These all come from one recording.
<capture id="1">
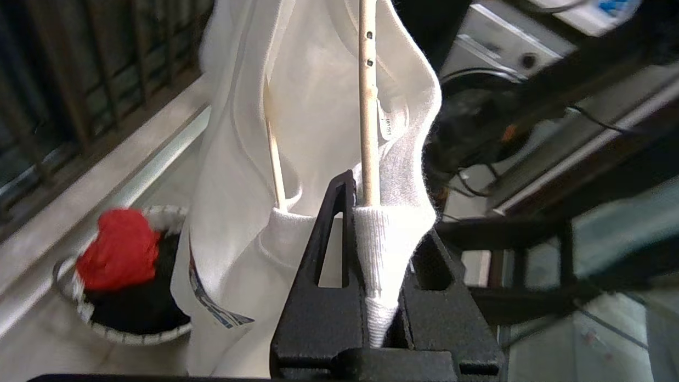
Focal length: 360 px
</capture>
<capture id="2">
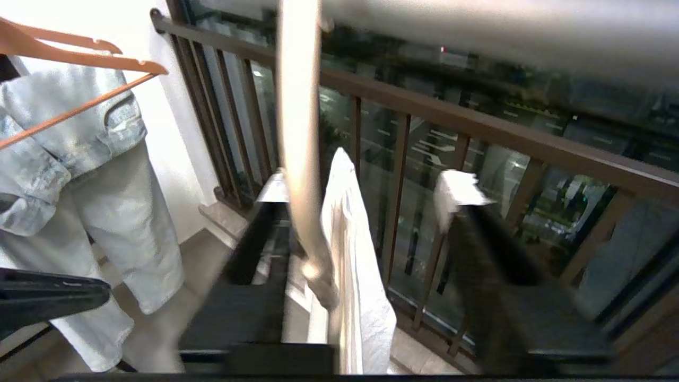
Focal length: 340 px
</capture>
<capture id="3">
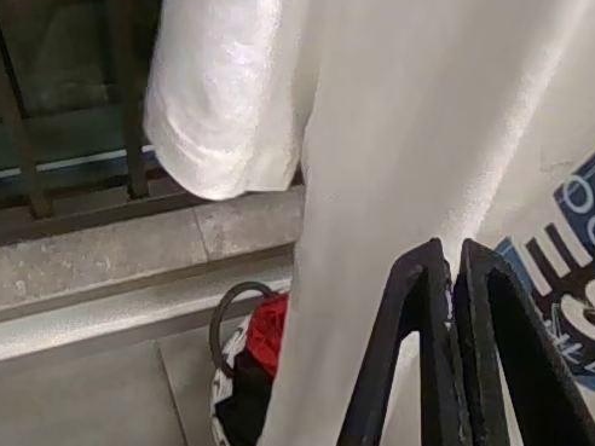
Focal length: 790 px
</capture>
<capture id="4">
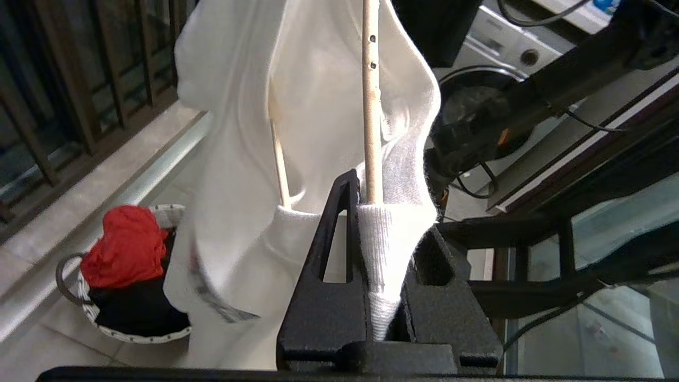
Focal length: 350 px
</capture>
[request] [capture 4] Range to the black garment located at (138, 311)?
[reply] That's 802 mm.
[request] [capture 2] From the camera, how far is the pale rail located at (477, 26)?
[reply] About 512 mm.
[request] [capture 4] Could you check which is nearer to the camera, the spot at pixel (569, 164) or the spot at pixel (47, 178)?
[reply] The spot at pixel (47, 178).
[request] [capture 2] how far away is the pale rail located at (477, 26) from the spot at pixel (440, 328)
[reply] About 834 mm apart.
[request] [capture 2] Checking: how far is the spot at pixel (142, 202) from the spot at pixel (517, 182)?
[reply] Around 889 mm.
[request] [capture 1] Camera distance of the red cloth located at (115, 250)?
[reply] Maybe 847 mm.
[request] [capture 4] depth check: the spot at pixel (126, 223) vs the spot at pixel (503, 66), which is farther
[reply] Probably the spot at pixel (503, 66).
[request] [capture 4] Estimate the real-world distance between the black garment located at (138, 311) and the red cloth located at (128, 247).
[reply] roughly 152 mm
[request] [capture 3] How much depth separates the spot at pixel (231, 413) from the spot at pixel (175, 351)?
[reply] It's 172 mm deeper.
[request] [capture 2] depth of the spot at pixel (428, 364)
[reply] Roughly 1017 mm from the viewpoint.
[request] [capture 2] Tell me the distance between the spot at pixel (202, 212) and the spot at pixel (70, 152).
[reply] The distance is about 907 mm.
